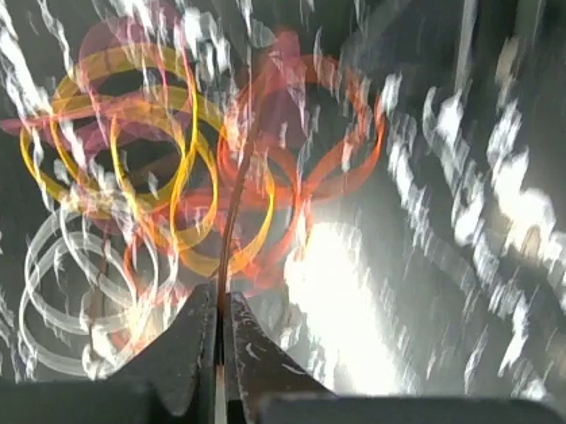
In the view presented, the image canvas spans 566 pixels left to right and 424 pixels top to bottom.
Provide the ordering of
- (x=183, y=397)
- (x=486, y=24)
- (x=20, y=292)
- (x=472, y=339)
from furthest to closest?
(x=472, y=339) → (x=20, y=292) → (x=486, y=24) → (x=183, y=397)

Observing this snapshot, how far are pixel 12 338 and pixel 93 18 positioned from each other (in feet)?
0.812

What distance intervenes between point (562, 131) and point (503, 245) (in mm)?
93

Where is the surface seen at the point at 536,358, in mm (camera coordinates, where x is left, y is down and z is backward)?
(-188, 109, -405)

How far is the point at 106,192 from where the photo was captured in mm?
381

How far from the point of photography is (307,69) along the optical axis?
15.45 inches

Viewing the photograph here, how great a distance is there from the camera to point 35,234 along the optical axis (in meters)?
0.377

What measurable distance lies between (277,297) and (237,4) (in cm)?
21.8

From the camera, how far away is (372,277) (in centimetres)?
39.6

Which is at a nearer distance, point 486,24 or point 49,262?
point 486,24

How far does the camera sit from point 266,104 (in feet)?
1.280

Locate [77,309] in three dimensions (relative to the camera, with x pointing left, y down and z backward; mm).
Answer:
(154, 73, -380)

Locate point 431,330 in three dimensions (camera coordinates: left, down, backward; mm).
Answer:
(-109, 88, -399)

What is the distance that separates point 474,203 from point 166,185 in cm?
22.7

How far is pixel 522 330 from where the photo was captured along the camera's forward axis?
1.326 ft

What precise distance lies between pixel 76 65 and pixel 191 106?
0.298ft

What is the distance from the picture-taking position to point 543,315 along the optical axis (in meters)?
0.405

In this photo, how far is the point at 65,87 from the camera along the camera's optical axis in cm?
38.0

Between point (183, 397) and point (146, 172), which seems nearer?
point (183, 397)

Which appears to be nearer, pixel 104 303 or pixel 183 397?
pixel 183 397

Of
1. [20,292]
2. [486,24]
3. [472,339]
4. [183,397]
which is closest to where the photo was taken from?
[183,397]

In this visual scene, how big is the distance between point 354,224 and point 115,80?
206mm

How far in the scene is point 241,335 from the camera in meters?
0.105
